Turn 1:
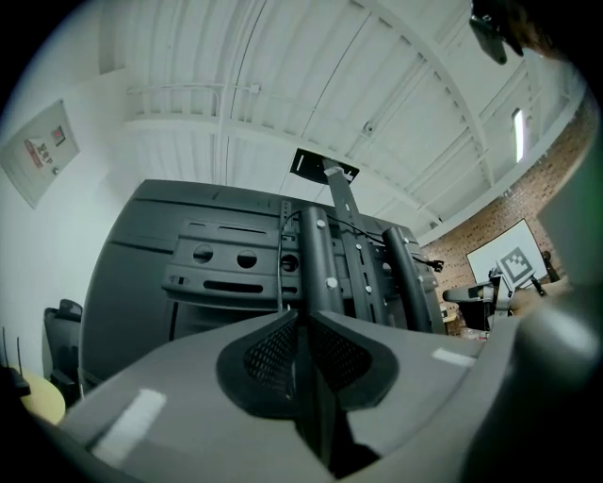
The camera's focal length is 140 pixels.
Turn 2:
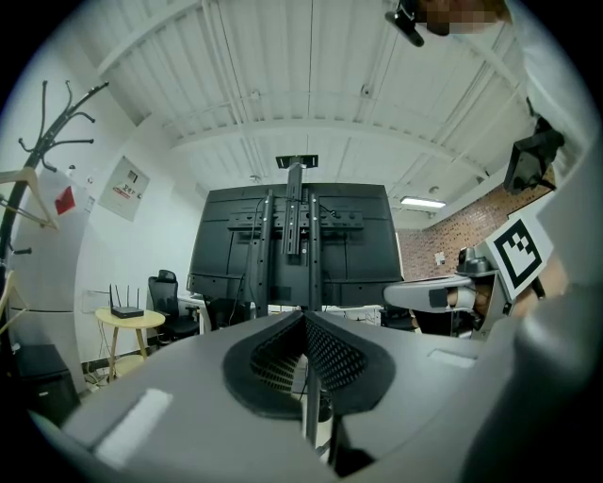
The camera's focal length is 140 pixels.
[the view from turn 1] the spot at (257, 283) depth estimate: 0.2 metres.
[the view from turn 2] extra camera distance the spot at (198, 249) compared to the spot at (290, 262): 0.1 metres.
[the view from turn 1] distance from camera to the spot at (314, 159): 0.5 metres.
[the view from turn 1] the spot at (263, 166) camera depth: 1.6 metres.
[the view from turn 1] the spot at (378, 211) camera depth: 2.4 metres.
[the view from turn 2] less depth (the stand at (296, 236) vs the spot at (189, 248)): The stand at (296, 236).
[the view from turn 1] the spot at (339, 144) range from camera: 1.4 metres.
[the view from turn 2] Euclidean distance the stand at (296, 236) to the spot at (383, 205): 0.5 metres.
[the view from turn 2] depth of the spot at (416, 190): 2.4 metres.
